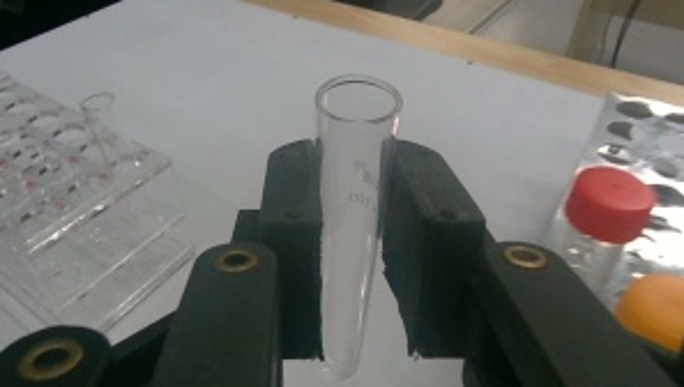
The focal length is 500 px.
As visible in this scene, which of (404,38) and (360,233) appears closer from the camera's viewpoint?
(360,233)

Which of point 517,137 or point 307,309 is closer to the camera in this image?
point 307,309

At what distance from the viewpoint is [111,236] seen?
0.25 metres

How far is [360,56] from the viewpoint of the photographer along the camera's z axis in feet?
1.57

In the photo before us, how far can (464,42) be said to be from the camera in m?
0.55

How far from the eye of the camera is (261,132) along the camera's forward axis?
1.256 feet

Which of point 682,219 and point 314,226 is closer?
point 314,226

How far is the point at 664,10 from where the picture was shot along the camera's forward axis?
4.452 feet

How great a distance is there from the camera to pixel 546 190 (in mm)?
340

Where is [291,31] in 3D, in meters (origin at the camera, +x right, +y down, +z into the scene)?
(-0.053, -0.169, 0.517)

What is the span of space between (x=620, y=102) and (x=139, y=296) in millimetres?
287

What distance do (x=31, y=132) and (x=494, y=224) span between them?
273 mm

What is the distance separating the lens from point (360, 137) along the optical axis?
87 millimetres

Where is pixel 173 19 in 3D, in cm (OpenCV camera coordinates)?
(-18.5, -19.1, 53.7)

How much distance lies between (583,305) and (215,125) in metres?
0.35

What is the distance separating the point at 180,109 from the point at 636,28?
230.3 centimetres

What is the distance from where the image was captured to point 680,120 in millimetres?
272

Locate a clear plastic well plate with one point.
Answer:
[24, 190]

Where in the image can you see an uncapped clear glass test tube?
[353, 215]
